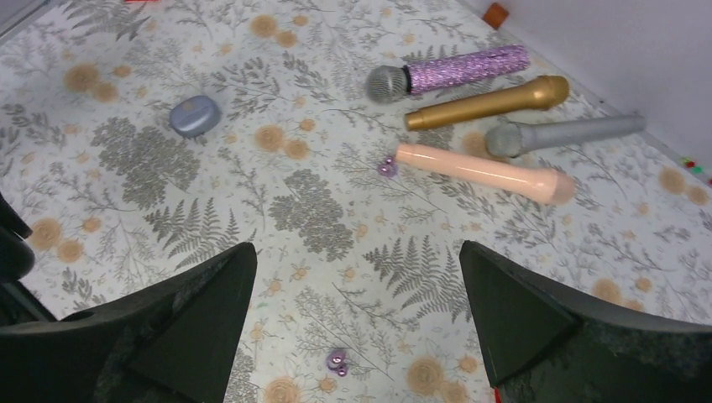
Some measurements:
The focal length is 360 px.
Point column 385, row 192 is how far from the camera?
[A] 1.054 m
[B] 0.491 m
[B]
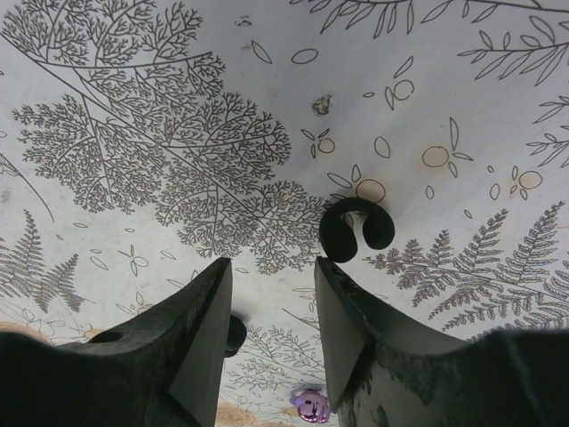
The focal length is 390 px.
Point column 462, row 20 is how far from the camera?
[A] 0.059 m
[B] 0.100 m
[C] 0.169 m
[B]
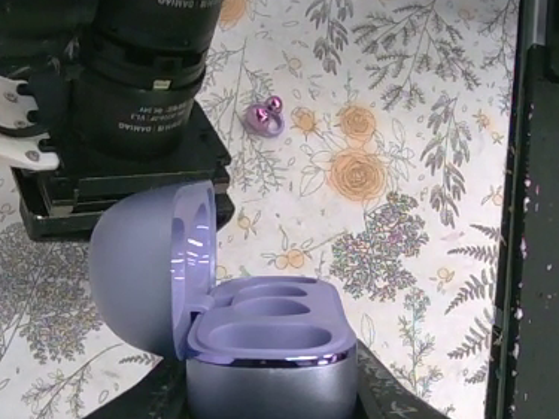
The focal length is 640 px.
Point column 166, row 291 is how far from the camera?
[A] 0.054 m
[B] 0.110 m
[B]
